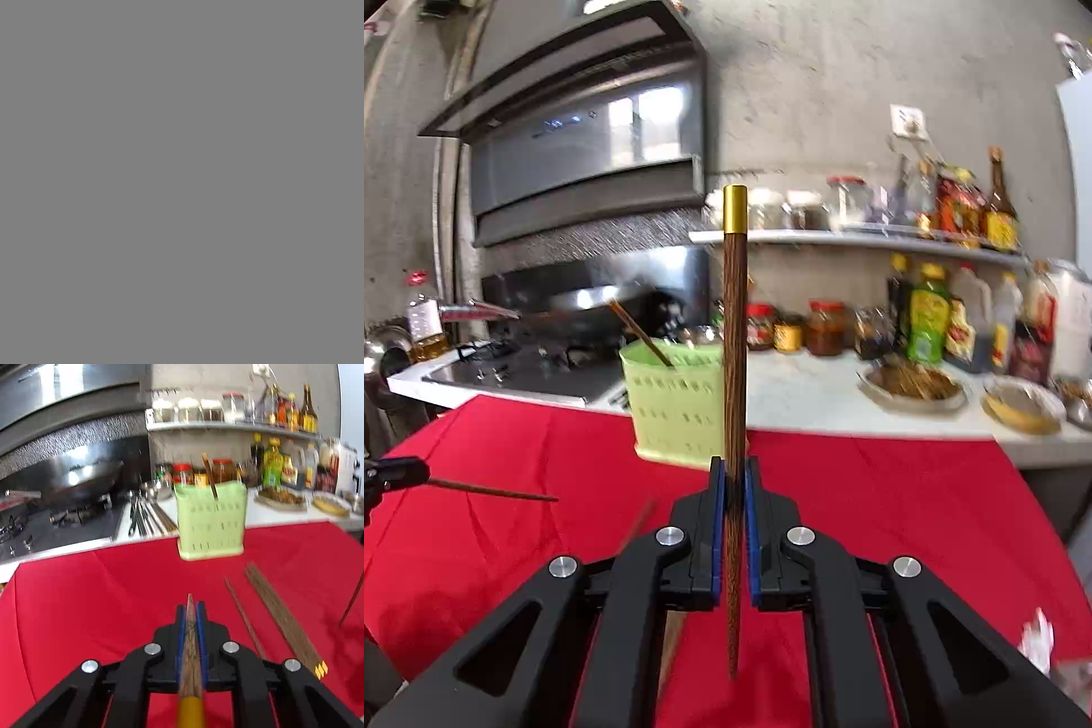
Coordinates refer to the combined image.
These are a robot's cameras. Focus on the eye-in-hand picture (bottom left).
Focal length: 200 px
In this image, the depth of the light green utensil holder seen at x=210, y=520 is roughly 37.5cm.
As far as I can tell, the red cloth seen at x=91, y=603 is 32.0cm from the camera.
Seen from the camera, of the surface at x=290, y=426 and the stove seen at x=65, y=528 the further one is the surface at x=290, y=426.
The surface at x=157, y=461 sits 79.8cm from the camera.
The depth of the surface at x=228, y=420 is 65.1cm.
From the lens, the surface at x=25, y=617 is about 28.4cm away.
The depth of the surface at x=57, y=624 is 27.6cm.
distance from the stove seen at x=65, y=528 to the light green utensil holder seen at x=210, y=520 is roughly 48.3cm
